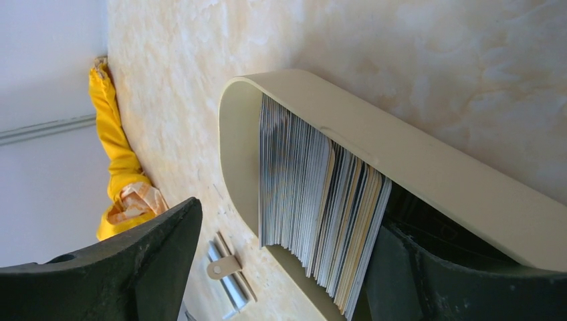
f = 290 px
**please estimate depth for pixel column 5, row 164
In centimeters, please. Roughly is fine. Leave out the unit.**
84

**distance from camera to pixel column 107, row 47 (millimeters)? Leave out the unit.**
600

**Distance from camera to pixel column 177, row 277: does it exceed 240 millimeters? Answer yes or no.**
No.

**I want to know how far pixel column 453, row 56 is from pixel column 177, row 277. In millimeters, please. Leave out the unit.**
134

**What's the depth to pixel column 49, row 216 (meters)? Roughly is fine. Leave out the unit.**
0.87

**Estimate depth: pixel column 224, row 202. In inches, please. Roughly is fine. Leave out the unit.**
14

